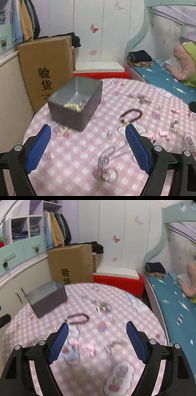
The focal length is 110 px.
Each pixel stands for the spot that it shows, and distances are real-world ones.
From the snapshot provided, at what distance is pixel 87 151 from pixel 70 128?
2.86 inches

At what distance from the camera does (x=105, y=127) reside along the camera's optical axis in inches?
10.72

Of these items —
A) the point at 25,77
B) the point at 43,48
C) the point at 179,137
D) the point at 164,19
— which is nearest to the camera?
the point at 179,137

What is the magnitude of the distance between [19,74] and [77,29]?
0.960 metres

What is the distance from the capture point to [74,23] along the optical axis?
1.226 m

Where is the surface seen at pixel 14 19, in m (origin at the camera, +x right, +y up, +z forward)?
(-0.724, 0.699, 0.612)

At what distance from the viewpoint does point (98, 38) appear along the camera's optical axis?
55.61 inches

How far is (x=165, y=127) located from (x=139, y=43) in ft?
5.254

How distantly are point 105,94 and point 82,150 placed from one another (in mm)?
216

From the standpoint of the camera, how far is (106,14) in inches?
47.65

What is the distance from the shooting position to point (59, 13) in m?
1.099

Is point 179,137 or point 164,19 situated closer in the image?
point 179,137

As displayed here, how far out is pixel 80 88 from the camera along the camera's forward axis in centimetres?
36.6

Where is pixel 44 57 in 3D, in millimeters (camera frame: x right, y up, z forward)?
(-417, 317, 778)

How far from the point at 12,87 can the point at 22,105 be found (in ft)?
0.737

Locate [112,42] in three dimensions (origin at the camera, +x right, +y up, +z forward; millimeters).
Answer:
(215, 786, 1476)

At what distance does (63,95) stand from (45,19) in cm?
136.2

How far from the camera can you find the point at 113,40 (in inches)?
57.31

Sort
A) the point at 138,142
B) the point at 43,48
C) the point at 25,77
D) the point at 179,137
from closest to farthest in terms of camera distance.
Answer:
the point at 138,142 < the point at 179,137 < the point at 43,48 < the point at 25,77

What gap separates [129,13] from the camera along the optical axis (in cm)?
122.2

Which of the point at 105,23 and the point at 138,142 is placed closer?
the point at 138,142

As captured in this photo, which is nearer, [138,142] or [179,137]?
[138,142]

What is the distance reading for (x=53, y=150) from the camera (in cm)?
20.8
